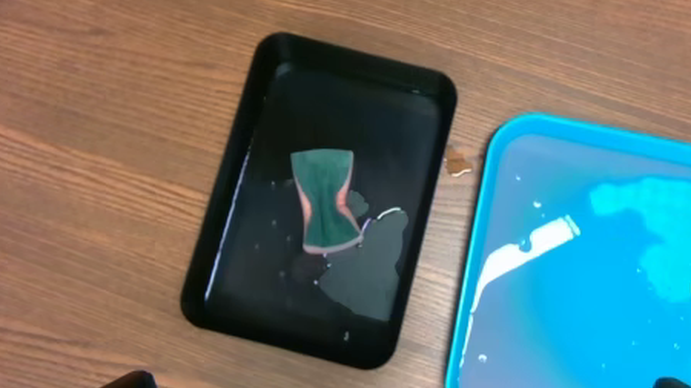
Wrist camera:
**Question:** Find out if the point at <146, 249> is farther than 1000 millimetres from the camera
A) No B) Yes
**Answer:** A

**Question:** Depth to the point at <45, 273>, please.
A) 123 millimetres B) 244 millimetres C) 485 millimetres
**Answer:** C

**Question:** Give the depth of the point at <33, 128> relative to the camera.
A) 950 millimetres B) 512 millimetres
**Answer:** B

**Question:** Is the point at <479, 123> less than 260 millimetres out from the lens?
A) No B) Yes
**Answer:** A

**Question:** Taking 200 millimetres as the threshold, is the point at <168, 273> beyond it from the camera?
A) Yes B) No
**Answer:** A

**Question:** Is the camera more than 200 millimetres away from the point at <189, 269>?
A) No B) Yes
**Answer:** B

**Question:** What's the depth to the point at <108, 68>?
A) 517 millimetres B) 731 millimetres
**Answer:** A

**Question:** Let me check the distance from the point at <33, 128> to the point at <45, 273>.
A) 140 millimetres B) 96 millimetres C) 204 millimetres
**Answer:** A

